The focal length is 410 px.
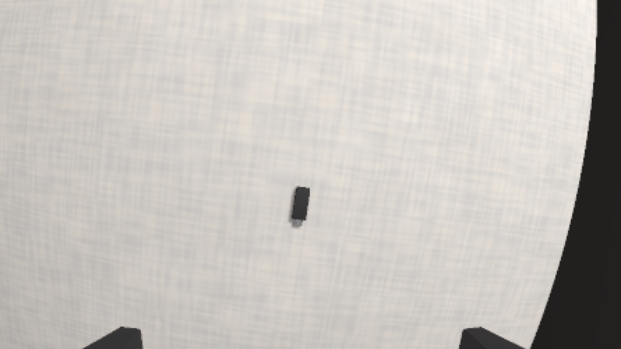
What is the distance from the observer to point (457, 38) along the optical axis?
391mm

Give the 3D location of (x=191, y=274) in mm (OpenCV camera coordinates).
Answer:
(-125, 106, 412)

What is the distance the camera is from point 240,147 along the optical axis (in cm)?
39.5

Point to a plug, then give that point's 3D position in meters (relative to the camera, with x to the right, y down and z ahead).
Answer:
(300, 205), at (-0.010, 0.031, 0.401)

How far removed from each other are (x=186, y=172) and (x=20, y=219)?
221mm

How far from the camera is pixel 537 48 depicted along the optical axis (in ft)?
1.305

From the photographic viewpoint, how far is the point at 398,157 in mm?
406

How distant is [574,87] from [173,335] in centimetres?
54.8

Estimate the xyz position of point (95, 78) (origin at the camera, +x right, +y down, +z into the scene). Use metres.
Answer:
(-0.221, -0.100, 0.374)

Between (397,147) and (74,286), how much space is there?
1.290 ft

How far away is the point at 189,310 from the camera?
0.418 metres

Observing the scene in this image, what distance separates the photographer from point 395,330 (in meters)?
0.437

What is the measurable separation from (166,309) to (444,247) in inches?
12.31

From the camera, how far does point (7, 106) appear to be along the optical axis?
0.370 metres

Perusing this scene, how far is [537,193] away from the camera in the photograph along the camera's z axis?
0.423 m
